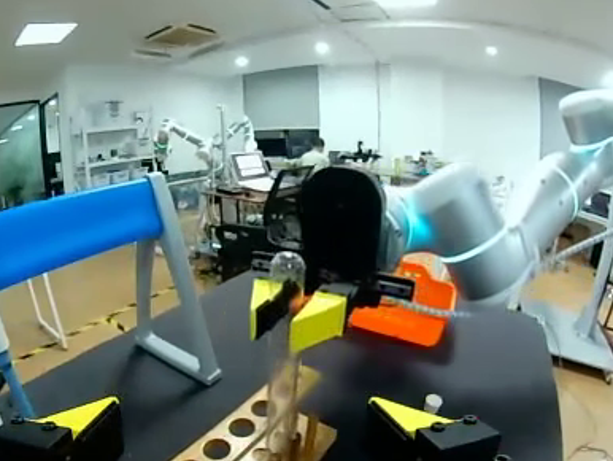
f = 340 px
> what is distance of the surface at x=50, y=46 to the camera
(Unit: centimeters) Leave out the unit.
269.9
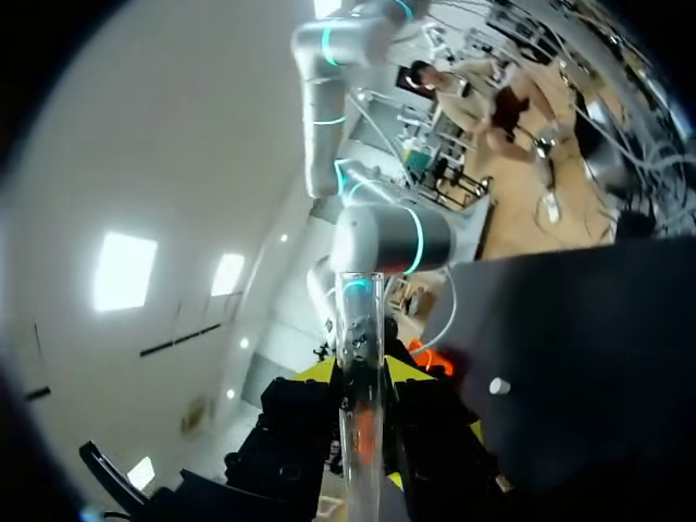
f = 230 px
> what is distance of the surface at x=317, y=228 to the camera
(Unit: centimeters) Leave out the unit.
527.5
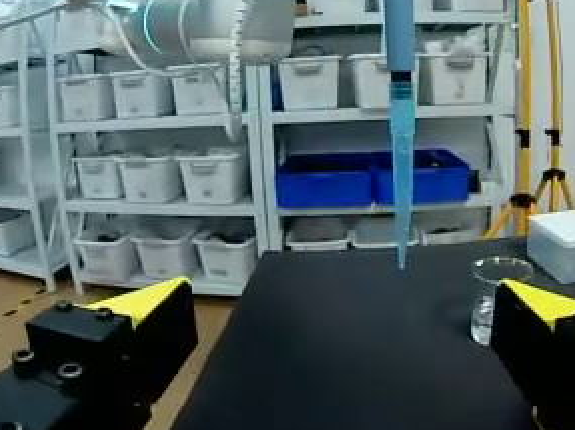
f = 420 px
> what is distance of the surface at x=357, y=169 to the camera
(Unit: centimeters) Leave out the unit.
213.5
